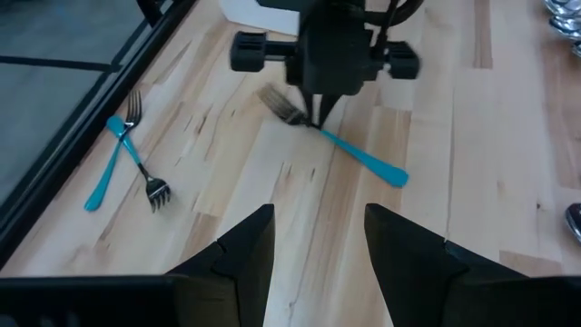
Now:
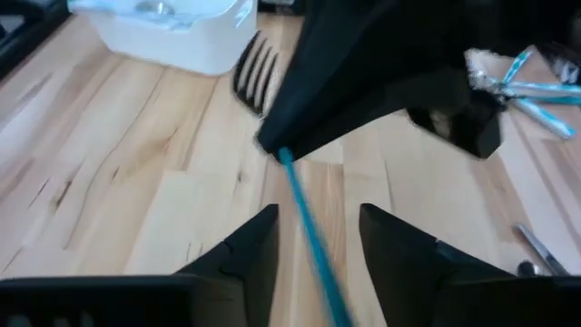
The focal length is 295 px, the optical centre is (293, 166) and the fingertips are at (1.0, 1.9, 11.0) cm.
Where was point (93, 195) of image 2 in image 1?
[220, 127]
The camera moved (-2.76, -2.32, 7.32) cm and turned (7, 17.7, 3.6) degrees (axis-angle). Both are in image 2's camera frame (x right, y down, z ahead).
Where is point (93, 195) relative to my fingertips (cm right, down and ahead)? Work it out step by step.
Match in image 1: (220, 127)
Lens distortion: small
Without the rotation = (220, 127) rotated by (-7, -17.7, -3.6) degrees = (111, 169)
Parallax in y = 169 - 195 = -26 px
Pixels from centre = 169 - 166 = 3 px
Depth = (focal length * move down - pixels from centre * move ahead) / parallax = (295 * (-2.32) - 3 * 7.32) / (-26) = (-684.4 - 21.96) / (-26) = -706.36 / (-26) = 27.2 cm
Right of the camera ~ -18.6 cm
Down from the camera ~ 2.7 cm
Offset = (right, down, depth) - fingertips = (-18.6, 2.7, 27.2) - (1.0, 1.9, 11.0) = (-19.6, 0.8, 16.2) cm
Between the fingers? no
